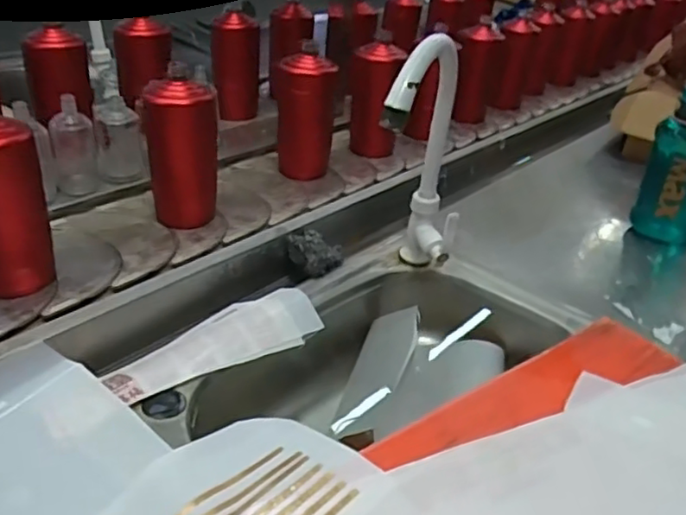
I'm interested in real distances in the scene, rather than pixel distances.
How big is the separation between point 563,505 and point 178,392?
0.345m

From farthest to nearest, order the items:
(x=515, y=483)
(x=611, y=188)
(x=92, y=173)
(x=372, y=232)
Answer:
1. (x=611, y=188)
2. (x=372, y=232)
3. (x=92, y=173)
4. (x=515, y=483)

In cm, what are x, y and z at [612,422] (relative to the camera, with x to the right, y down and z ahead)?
(24.7, 15.1, 57.2)

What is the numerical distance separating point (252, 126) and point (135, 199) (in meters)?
0.295

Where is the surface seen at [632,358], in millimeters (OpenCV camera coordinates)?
(299, 104, 648)

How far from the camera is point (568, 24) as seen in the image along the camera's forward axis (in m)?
1.447

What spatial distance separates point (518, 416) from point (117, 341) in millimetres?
405

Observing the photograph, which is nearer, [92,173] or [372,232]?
[92,173]

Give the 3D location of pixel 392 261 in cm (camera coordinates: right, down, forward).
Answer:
(6.5, 0.5, 81.4)

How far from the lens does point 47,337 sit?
22.78 inches

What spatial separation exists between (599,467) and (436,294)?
1.062 ft

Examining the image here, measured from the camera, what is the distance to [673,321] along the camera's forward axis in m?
0.737

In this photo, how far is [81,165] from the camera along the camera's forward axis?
0.826 metres

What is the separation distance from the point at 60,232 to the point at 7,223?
0.139 meters

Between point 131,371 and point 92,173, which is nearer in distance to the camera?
point 131,371

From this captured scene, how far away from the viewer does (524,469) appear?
1.677 ft

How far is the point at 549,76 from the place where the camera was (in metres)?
1.479

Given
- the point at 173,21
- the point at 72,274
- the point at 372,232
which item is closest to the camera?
the point at 72,274

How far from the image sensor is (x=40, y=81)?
854 millimetres

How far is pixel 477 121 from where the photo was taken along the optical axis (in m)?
1.240

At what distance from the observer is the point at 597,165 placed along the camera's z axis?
1.163 meters

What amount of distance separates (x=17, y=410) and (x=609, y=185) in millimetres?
977

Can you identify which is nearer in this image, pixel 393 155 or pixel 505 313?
pixel 505 313
